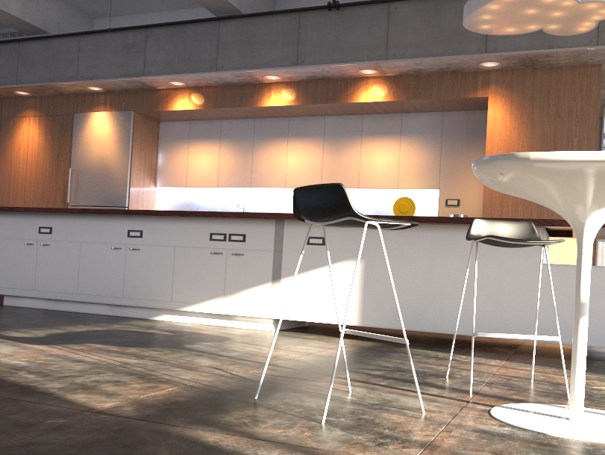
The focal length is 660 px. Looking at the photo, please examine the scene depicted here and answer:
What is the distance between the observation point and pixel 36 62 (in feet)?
28.6

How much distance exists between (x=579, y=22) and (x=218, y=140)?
188 inches

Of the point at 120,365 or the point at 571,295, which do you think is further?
the point at 571,295

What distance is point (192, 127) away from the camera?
8.97 m

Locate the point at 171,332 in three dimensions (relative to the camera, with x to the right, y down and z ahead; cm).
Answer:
(-97, 78, 489)

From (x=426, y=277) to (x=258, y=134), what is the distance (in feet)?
13.9

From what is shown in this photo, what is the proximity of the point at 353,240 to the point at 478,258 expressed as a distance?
0.97 meters

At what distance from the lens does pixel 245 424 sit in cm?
211

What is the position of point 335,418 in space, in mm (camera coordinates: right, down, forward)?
(115, 666, 2271)

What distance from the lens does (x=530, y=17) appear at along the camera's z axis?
17.7ft

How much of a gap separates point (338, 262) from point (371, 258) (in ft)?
0.91

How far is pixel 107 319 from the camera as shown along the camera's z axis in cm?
565

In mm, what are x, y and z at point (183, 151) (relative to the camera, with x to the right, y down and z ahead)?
(-1608, -1020, 8989)

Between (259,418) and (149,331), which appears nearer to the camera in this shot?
(259,418)

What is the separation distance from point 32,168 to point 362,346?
6437 millimetres

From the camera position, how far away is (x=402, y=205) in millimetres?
7519

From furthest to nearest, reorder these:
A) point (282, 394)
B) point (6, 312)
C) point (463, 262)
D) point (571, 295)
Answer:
point (6, 312), point (463, 262), point (571, 295), point (282, 394)

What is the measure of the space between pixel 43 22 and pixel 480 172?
8.00m

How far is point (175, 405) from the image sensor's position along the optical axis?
7.72 ft

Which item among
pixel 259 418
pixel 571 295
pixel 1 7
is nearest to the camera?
pixel 259 418

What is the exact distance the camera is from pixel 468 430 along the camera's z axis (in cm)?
220

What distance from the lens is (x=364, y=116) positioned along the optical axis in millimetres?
8037
